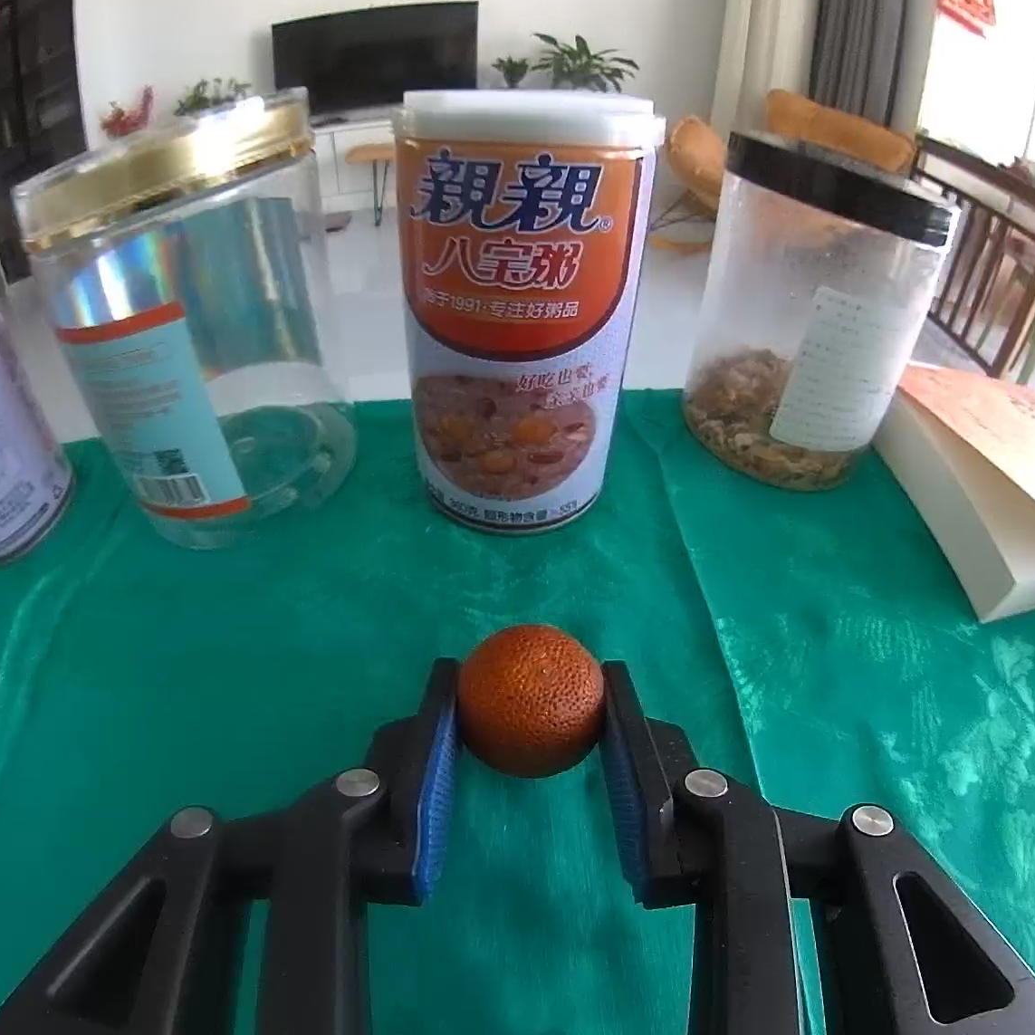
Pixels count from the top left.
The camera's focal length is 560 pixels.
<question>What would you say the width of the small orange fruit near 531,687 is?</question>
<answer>2.7cm</answer>
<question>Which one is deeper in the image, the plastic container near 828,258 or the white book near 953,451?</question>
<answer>the white book</answer>
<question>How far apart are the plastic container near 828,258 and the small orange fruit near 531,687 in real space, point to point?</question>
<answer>14.6cm</answer>
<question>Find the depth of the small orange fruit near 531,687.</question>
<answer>9.9cm</answer>
